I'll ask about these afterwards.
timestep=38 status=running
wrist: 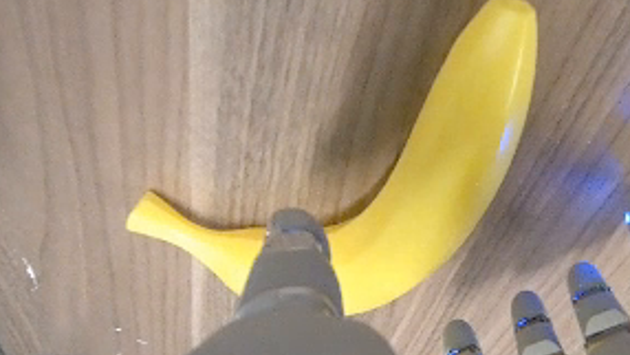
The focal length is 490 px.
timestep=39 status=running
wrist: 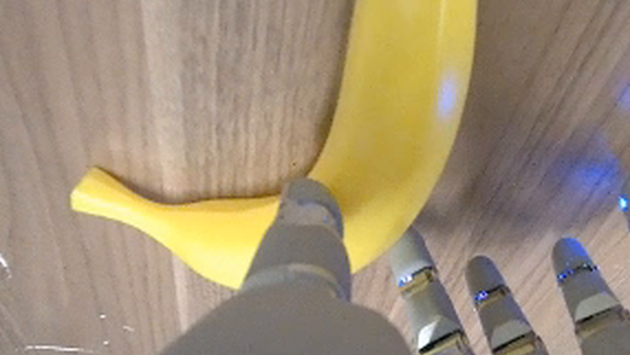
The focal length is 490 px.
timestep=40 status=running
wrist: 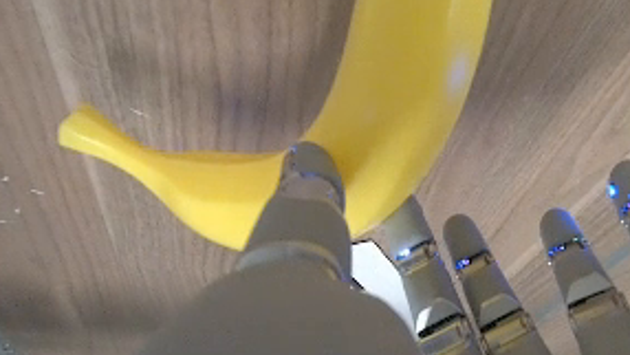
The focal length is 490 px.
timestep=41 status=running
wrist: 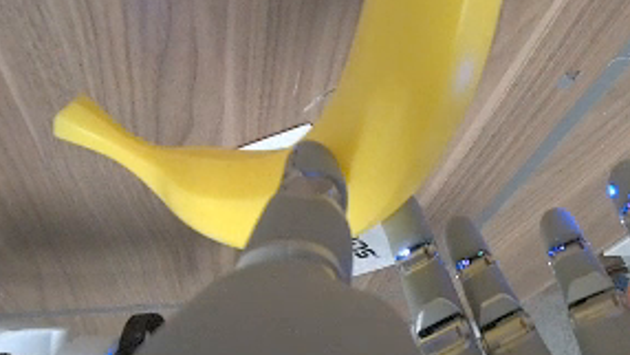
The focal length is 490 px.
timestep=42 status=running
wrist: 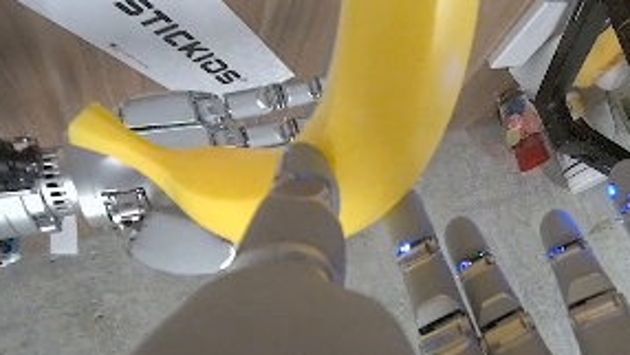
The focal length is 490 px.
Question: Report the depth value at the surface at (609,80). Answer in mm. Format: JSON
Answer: {"answer_mm": 940}

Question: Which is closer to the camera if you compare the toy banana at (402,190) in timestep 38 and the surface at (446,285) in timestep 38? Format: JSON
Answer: {"answer": "toy banana at (402,190) in timestep 38"}

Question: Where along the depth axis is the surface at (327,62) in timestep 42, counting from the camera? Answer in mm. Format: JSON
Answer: {"answer_mm": 609}

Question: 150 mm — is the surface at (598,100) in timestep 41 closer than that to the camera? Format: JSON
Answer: {"answer": false}

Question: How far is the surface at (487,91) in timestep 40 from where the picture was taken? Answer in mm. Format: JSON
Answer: {"answer_mm": 229}

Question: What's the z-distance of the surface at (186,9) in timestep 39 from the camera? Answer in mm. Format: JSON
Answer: {"answer_mm": 162}

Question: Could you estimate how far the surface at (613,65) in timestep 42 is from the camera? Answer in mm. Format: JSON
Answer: {"answer_mm": 888}

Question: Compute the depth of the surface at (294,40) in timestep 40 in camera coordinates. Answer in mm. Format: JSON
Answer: {"answer_mm": 220}

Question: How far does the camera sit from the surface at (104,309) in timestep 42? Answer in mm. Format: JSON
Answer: {"answer_mm": 802}

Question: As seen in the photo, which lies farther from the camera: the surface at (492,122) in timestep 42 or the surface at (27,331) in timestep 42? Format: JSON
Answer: {"answer": "surface at (492,122) in timestep 42"}

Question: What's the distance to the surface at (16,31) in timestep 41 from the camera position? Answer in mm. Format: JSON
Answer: {"answer_mm": 297}

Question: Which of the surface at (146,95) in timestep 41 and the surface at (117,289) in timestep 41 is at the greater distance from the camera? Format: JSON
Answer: {"answer": "surface at (117,289) in timestep 41"}

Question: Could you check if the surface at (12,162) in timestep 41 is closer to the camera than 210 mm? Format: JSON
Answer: {"answer": false}

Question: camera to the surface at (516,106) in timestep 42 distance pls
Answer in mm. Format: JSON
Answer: {"answer_mm": 999}

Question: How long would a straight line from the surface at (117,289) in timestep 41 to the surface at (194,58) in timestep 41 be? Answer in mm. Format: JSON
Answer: {"answer_mm": 340}

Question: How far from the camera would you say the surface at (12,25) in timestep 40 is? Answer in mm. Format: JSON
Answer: {"answer_mm": 230}

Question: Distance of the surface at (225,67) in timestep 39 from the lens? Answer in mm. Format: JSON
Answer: {"answer_mm": 171}

